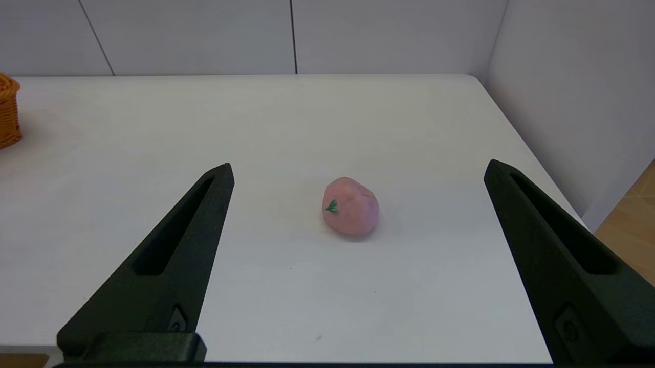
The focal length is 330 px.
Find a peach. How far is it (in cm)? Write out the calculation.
Pixel: (351, 206)
Edges: (324, 195), (376, 221)
Apparent size = √((376 − 324)² + (221 − 195)²) = 58 px
True size ≈ 5.7 cm
Distance = focal length × true size ÷ apparent size = 330 × 5.7 ÷ 58 = 32.4 cm
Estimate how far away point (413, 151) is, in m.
0.443
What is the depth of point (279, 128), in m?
0.501
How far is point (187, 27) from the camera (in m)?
0.615
